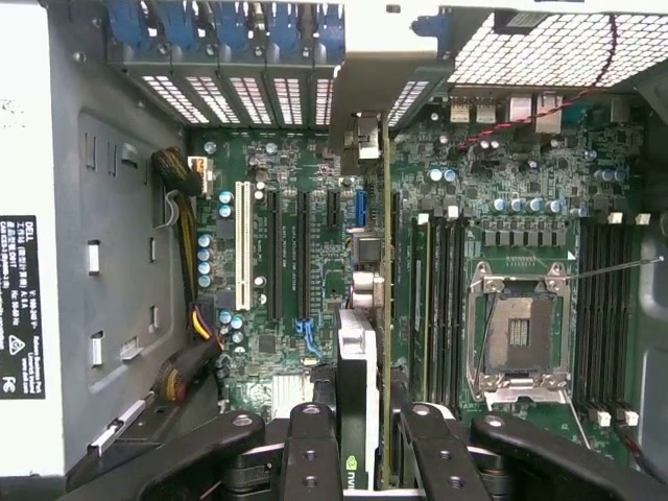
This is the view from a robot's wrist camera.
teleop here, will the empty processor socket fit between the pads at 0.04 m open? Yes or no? No
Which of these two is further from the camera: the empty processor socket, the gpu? The empty processor socket
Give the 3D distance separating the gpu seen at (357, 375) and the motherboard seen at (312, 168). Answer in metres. 0.192 m
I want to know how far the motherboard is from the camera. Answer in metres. 0.286 m
